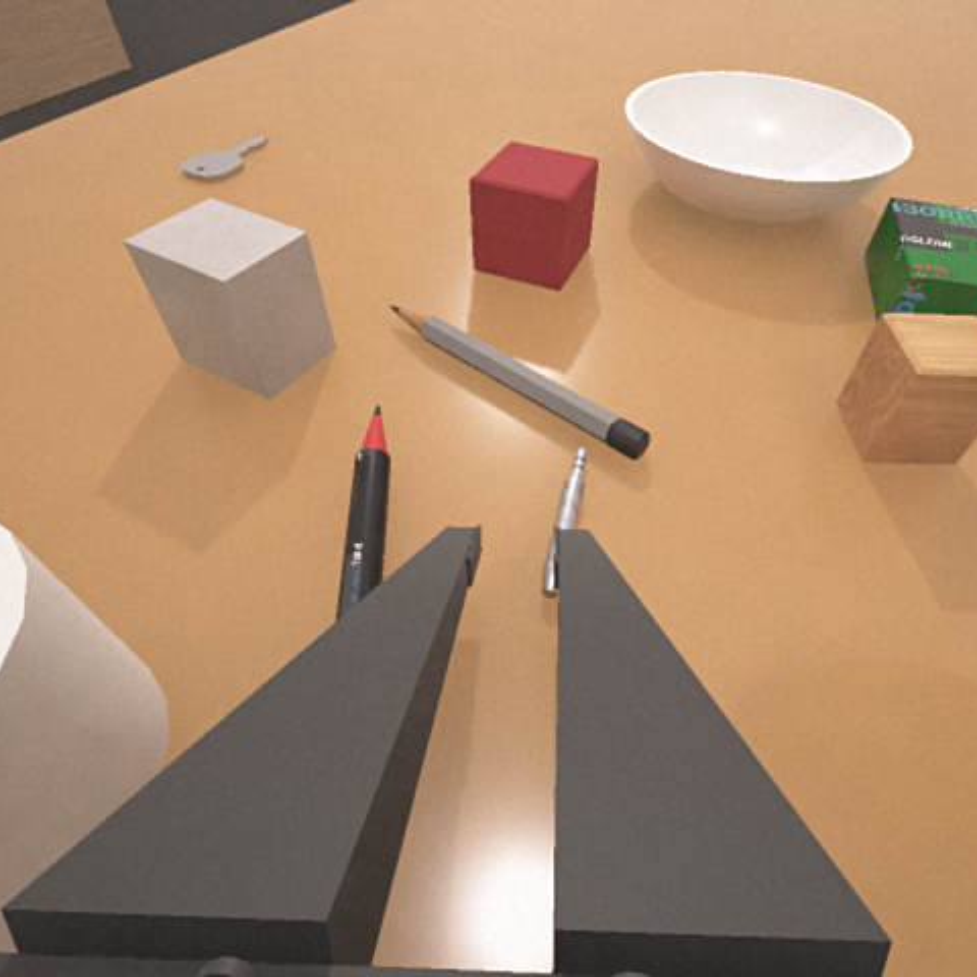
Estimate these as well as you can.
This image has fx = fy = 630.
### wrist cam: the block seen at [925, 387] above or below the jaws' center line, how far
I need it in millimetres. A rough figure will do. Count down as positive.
-32

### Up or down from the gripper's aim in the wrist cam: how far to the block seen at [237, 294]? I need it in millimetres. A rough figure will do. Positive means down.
-57

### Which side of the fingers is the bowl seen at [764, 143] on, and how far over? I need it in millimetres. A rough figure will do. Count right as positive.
+122

